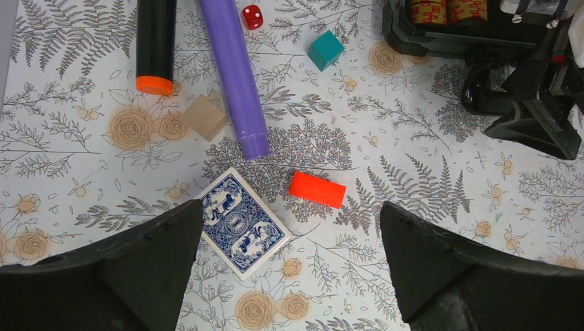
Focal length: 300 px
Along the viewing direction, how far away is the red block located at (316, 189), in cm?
around 29.5 centimetres
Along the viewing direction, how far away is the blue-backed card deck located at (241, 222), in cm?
around 28.2 centimetres
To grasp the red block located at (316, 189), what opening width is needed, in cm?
around 2.5 centimetres
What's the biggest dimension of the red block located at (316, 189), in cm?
around 5.5 centimetres
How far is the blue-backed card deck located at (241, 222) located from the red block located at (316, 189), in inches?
around 3.1 inches
